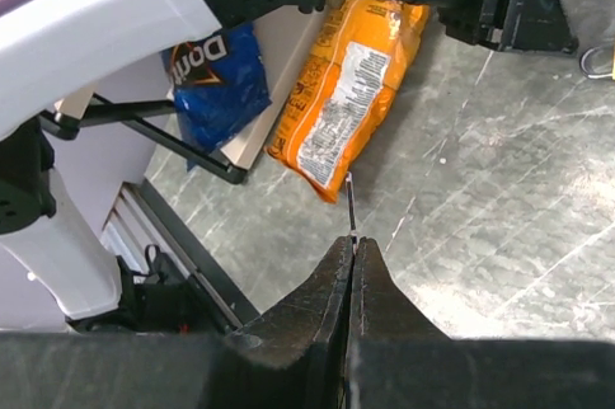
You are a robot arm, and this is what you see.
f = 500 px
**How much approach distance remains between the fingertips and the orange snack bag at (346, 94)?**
32.4 centimetres

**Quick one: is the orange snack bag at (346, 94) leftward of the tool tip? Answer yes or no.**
yes

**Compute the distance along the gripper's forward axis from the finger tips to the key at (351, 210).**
23.2 centimetres

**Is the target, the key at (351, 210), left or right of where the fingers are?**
left

